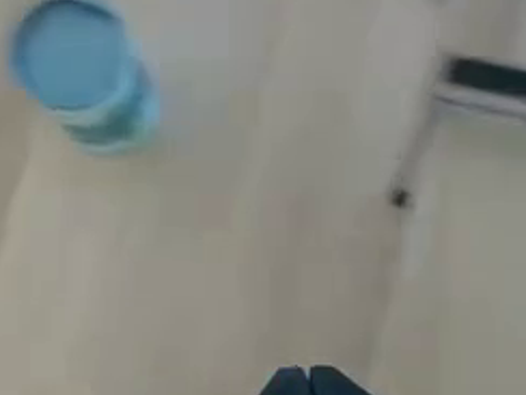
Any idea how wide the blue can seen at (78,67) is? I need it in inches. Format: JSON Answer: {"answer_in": 2}
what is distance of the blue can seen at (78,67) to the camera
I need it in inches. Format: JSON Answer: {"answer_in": 15}
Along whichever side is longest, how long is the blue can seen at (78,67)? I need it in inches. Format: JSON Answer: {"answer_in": 4}
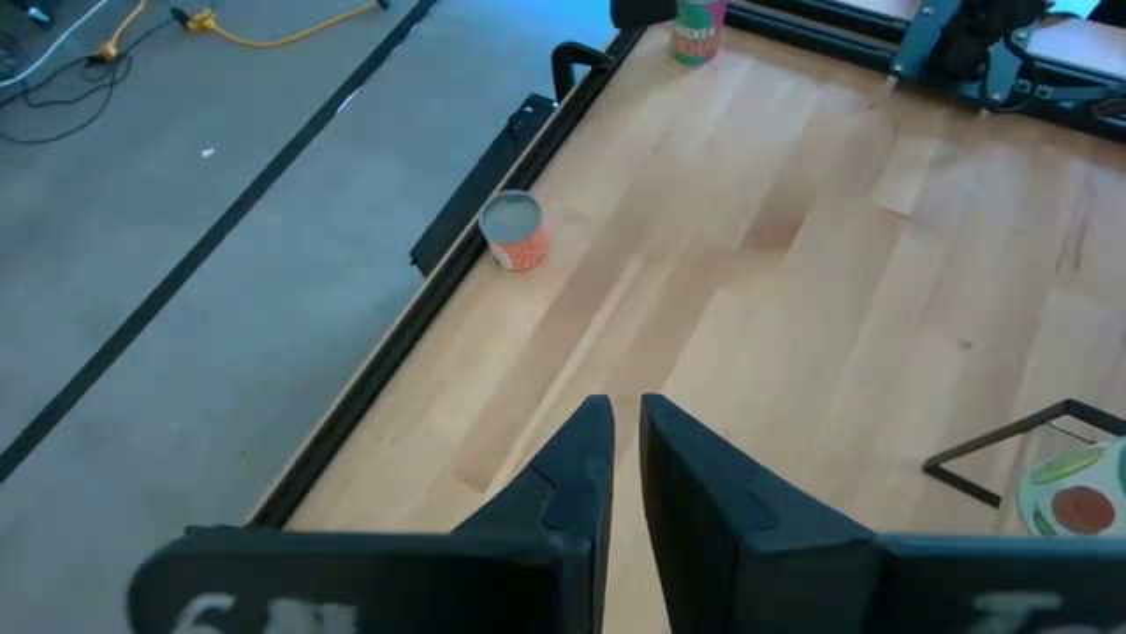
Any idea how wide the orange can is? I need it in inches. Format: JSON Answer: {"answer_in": 2}
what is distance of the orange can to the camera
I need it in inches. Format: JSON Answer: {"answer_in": 23}
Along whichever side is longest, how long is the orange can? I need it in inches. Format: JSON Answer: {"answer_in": 3}
